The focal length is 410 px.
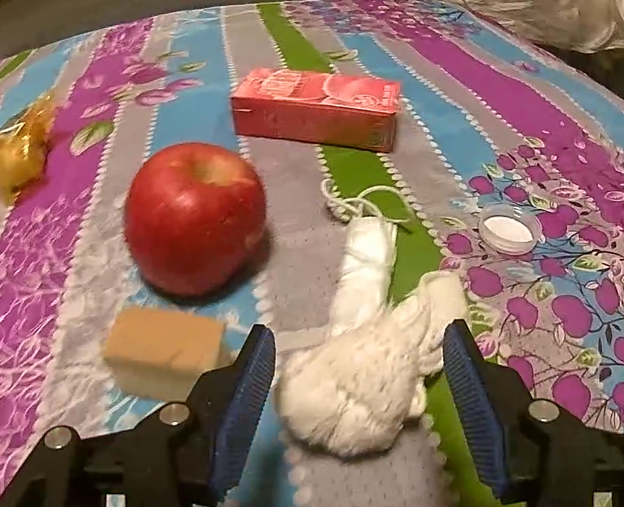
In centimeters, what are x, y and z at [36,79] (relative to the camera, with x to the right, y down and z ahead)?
(-37.8, -22.3, 42.3)

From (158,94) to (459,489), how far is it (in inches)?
15.99

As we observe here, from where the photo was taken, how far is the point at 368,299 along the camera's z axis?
18.5 centimetres

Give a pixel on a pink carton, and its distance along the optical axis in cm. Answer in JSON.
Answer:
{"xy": [315, 108], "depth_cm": 29.4}

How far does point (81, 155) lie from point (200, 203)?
19.4cm

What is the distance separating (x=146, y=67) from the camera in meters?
0.426

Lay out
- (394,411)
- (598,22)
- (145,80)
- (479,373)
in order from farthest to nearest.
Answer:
(598,22) > (145,80) > (394,411) > (479,373)

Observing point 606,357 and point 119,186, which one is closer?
point 606,357

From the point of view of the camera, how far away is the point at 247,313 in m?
0.200

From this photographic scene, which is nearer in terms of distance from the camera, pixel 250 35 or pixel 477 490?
pixel 477 490

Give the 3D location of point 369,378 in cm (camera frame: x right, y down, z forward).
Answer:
(1.9, 4.3, 13.6)

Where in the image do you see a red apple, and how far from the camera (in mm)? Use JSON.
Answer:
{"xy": [195, 218], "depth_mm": 182}

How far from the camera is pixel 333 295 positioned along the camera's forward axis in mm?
209

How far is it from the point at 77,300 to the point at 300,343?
0.126 meters

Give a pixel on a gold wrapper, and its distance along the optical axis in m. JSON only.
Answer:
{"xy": [16, 147], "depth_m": 0.256}

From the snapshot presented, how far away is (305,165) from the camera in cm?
29.4

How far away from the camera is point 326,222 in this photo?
0.250 m

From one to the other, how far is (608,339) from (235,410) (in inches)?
7.84

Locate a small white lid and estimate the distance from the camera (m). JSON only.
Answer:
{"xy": [507, 228], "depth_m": 0.240}

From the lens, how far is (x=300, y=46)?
1.520 ft

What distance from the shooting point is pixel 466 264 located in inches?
8.64
